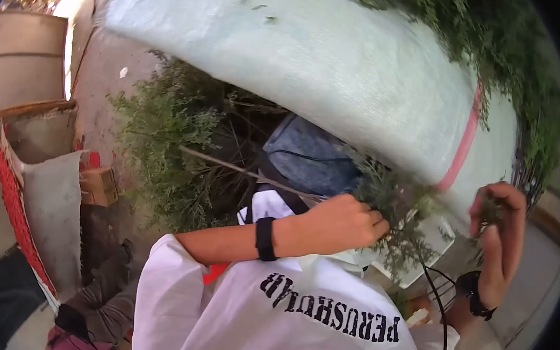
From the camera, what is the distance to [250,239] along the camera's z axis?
268 mm

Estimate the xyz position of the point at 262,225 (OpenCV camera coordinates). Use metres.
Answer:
(-0.023, 0.069, 0.278)

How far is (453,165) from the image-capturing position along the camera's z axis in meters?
0.235

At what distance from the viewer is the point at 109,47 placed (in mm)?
709

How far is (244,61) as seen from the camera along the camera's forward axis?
209mm

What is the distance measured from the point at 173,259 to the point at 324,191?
10.02 inches

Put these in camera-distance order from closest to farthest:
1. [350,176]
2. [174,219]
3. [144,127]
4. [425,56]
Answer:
1. [425,56]
2. [350,176]
3. [144,127]
4. [174,219]

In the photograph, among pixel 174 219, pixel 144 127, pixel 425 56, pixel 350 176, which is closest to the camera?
pixel 425 56

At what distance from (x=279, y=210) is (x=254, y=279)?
139mm

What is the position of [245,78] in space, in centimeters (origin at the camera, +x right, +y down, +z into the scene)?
(-4.0, -11.5, 22.5)

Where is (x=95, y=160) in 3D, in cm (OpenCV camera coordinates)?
(-126.2, -10.2, 99.3)

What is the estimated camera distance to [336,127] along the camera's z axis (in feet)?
0.834

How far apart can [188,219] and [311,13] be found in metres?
0.756

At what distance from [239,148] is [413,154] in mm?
608

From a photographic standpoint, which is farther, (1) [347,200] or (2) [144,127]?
(2) [144,127]

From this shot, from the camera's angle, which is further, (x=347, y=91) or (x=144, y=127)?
(x=144, y=127)

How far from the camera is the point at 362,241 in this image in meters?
0.231

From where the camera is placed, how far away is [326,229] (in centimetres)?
25.1

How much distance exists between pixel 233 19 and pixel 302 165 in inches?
10.09

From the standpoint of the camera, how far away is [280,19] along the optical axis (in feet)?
0.616

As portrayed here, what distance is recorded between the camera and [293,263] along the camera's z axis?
284mm

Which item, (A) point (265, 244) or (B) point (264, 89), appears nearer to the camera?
(B) point (264, 89)

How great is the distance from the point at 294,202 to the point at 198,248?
169mm
